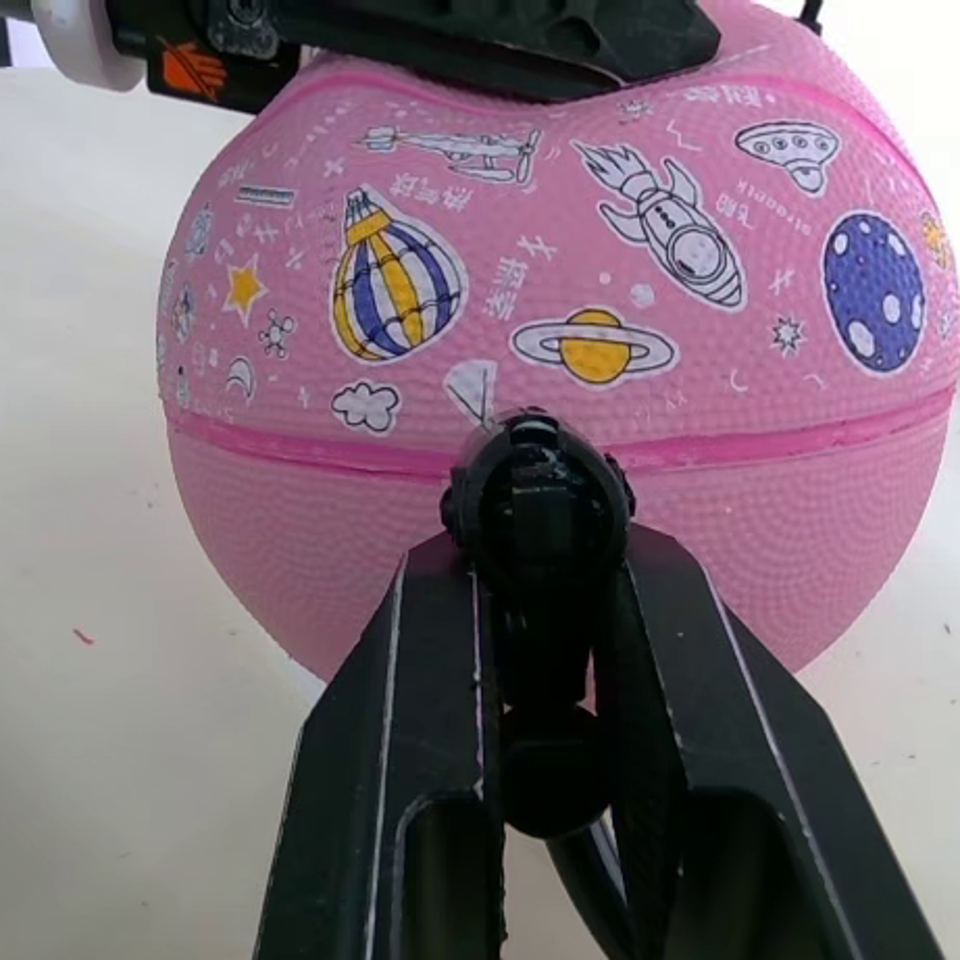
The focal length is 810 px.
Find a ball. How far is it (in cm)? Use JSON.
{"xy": [696, 261], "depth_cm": 11.0}
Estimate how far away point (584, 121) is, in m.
0.12
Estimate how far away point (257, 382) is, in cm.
11.9
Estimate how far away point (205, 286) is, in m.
0.13
